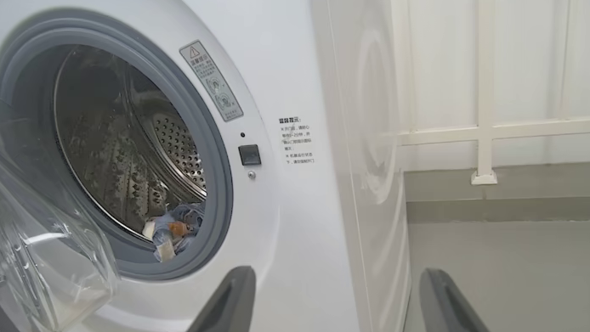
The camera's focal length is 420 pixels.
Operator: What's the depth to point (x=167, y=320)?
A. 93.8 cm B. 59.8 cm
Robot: B.
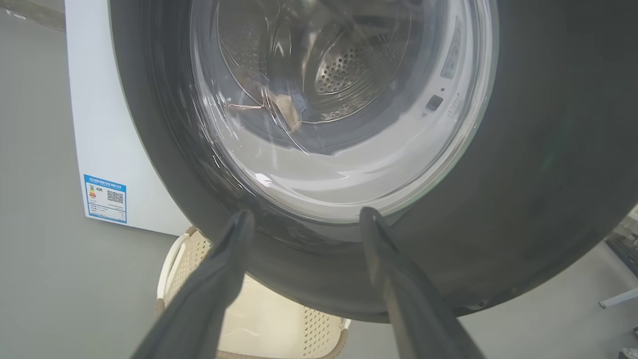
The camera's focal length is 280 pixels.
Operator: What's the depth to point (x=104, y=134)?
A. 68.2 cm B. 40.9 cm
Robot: B.
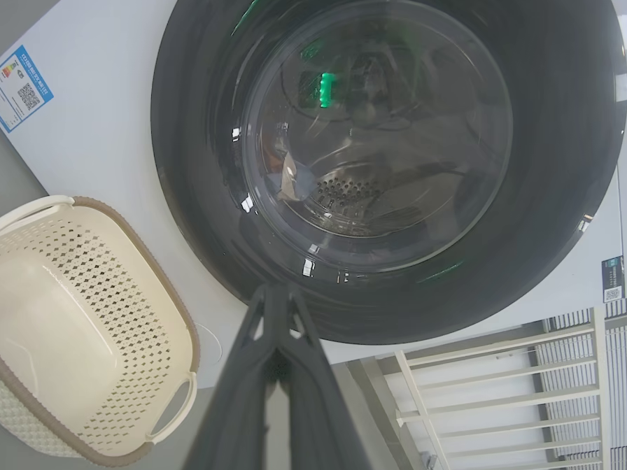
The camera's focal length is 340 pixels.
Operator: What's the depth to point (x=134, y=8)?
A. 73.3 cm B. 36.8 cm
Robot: B.
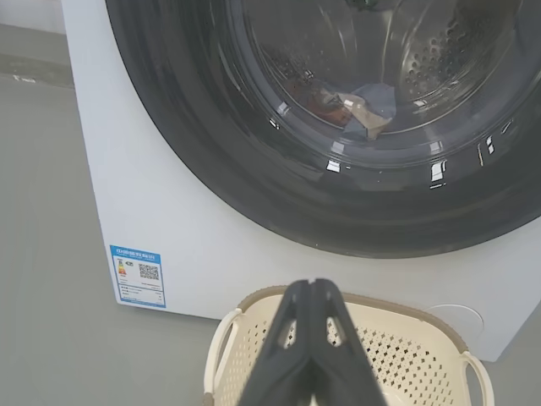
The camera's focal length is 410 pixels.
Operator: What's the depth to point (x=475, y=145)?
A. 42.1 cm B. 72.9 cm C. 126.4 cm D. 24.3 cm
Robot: A.
